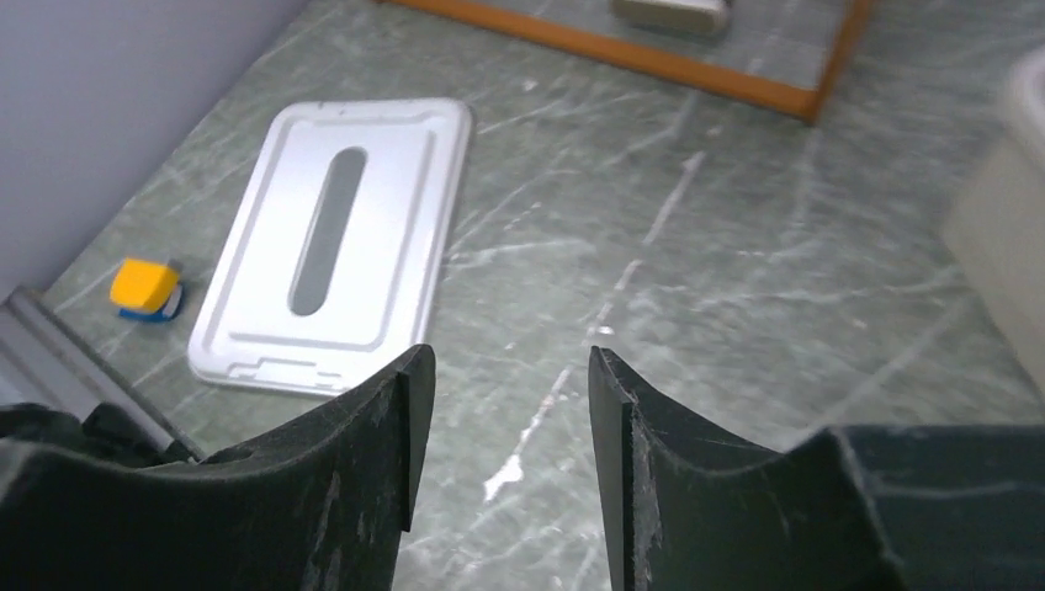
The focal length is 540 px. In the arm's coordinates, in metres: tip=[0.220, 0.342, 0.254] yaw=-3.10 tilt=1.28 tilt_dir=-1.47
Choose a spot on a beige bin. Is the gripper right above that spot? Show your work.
Beige bin: pixel (996, 222)
Where the gripper would land: (594, 456)
Offset right in the picture ≈ 0.247 m
Offset up in the picture ≈ 0.120 m
Picture right, in the arm's axes = (cos(yaw), sin(yaw)) = (cos(-3.10), sin(-3.10)) = (-0.999, -0.042)
Picture up, in the arm's axes = (-sin(yaw), cos(yaw)) = (0.042, -0.999)
Move = offset right * picture right + offset up * picture up = 0.247 * (-0.999, -0.042) + 0.120 * (0.042, -0.999) = (-0.242, -0.130) m
Target = tip + move = (0.220, 0.342) + (-0.242, -0.130) = (-0.022, 0.212) m
Distance to move = sqrt((-0.242)^2 + (-0.130)^2) = 0.275 m
Lined up (within 0.02 m)? 0.275 >= 0.02, so no
